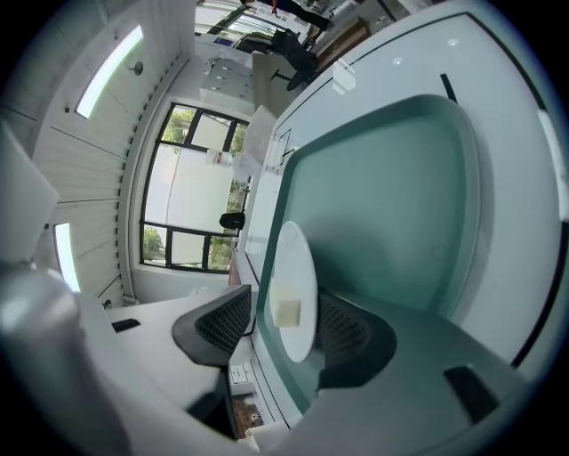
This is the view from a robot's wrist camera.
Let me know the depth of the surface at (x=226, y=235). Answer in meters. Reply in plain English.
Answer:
Maybe 2.90m.
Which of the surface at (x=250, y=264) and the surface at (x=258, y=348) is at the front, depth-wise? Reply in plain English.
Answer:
It's the surface at (x=258, y=348).
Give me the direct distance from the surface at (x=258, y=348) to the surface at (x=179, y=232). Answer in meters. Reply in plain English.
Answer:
Around 3.07m, point to point.
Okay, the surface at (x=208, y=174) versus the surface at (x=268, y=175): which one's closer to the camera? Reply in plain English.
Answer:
The closer one is the surface at (x=268, y=175).
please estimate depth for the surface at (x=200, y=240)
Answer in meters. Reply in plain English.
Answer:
It's roughly 2.69m from the lens.
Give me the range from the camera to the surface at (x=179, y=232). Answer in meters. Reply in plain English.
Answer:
Roughly 2.46m from the viewpoint.
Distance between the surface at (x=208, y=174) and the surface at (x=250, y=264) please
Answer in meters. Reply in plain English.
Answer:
Close to 2.82m.
